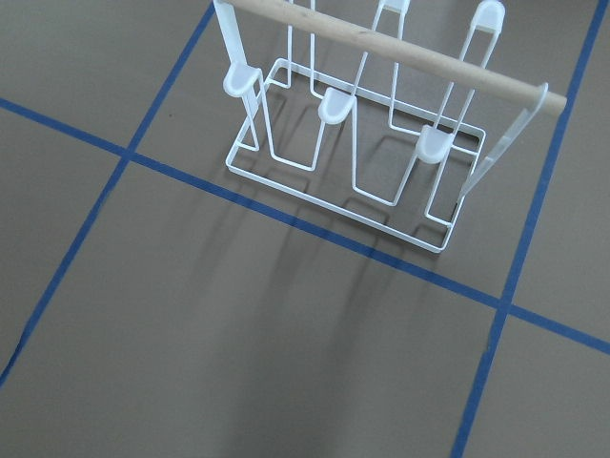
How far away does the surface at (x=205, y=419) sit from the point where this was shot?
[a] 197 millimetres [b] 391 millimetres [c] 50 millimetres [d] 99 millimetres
b
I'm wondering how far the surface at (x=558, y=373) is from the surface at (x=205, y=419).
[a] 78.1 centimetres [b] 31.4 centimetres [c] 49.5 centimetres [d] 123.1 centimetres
b
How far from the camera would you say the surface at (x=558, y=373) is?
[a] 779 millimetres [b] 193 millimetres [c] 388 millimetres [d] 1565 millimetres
c
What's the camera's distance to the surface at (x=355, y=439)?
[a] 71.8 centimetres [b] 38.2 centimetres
b
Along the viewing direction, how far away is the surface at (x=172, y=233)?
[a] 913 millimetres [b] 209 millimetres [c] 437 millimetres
c
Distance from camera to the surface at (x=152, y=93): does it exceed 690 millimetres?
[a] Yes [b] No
b
